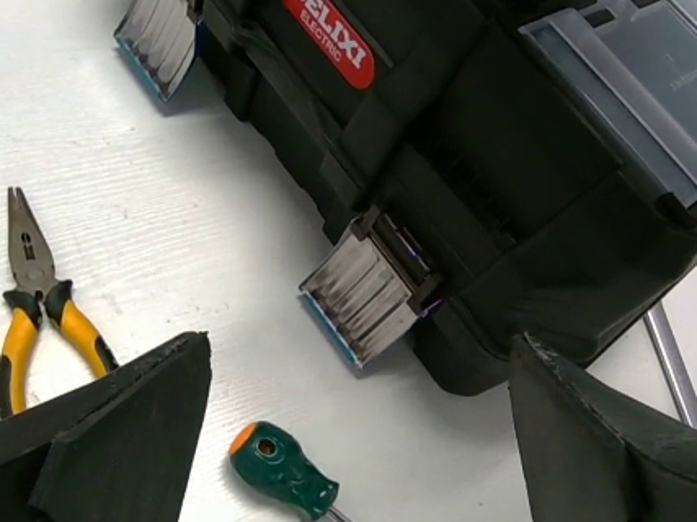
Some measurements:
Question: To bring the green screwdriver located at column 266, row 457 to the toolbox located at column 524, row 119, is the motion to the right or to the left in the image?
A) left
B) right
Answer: B

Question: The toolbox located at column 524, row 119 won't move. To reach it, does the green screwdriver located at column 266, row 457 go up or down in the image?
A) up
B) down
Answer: A

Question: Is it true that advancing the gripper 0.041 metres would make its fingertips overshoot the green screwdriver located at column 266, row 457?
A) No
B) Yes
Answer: A

